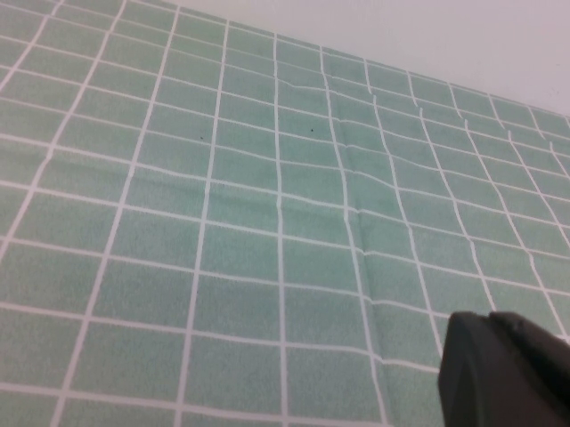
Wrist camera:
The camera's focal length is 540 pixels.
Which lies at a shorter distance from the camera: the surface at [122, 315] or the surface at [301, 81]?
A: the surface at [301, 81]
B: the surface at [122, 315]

B: the surface at [122, 315]

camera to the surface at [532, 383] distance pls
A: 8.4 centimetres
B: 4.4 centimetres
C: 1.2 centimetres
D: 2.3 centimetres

A: 8.4 centimetres

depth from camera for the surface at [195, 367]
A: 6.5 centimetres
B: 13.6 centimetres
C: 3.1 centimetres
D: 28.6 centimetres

D: 28.6 centimetres

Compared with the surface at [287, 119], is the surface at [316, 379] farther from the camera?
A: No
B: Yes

A: No

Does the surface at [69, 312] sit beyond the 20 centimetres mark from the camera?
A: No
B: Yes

B: Yes

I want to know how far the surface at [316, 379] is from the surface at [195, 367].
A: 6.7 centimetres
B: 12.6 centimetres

A: 6.7 centimetres

